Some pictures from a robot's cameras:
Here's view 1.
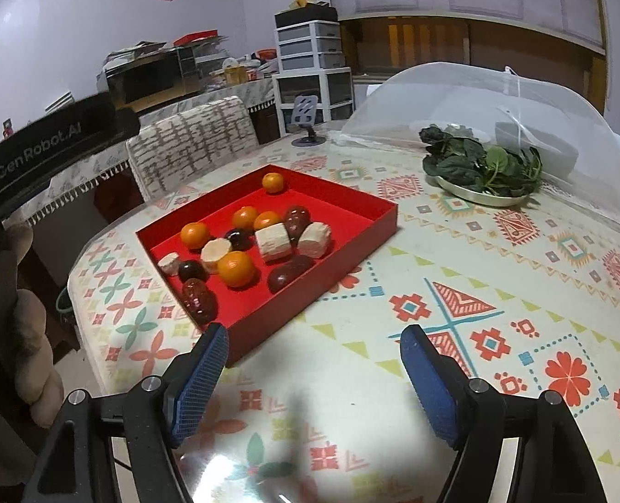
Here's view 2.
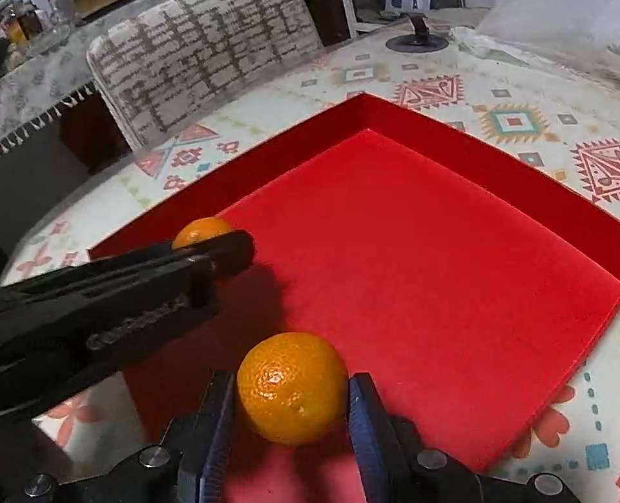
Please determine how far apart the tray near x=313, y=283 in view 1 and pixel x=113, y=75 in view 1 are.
The estimated distance from pixel x=113, y=75 in view 1 to the tray near x=313, y=283 in view 1 is 137.6 cm.
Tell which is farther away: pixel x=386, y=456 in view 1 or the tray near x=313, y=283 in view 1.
Between pixel x=386, y=456 in view 1 and the tray near x=313, y=283 in view 1, the one lying at greater depth is the tray near x=313, y=283 in view 1.
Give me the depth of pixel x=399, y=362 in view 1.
The scene depth at pixel x=399, y=362 in view 1 is 19.0 cm.
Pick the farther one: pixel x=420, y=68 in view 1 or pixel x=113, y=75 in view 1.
Of the two, pixel x=420, y=68 in view 1 and pixel x=113, y=75 in view 1, the farther is pixel x=113, y=75 in view 1.
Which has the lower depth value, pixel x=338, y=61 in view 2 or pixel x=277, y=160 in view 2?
Of pixel x=338, y=61 in view 2 and pixel x=277, y=160 in view 2, the camera is closer to pixel x=277, y=160 in view 2.
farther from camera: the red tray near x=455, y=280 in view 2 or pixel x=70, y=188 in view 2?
Ranking the red tray near x=455, y=280 in view 2 and pixel x=70, y=188 in view 2 by depth, the farther comes out as pixel x=70, y=188 in view 2.
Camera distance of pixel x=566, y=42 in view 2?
As far as I can tell, pixel x=566, y=42 in view 2 is 34.2 cm from the camera.
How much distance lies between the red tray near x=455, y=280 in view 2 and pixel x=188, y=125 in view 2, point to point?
The direct distance between the red tray near x=455, y=280 in view 2 and pixel x=188, y=125 in view 2 works out to 33.5 cm.
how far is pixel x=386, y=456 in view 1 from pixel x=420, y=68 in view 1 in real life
The distance of pixel x=420, y=68 in view 1 from pixel x=386, y=456 in view 1 is about 66.7 cm.
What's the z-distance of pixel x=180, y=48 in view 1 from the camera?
The scene depth at pixel x=180, y=48 in view 1 is 105.2 cm.
